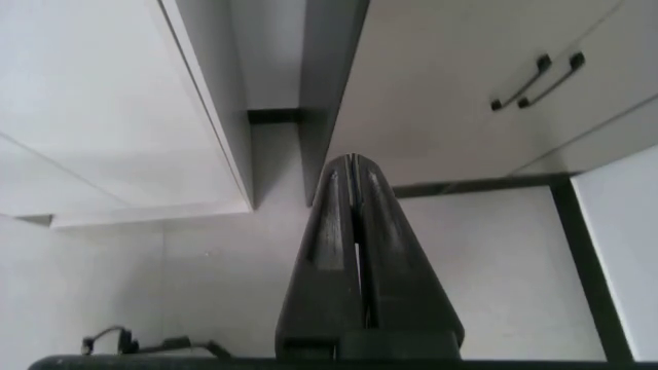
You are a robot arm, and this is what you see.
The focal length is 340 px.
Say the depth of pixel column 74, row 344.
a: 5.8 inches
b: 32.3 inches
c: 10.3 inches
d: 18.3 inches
b
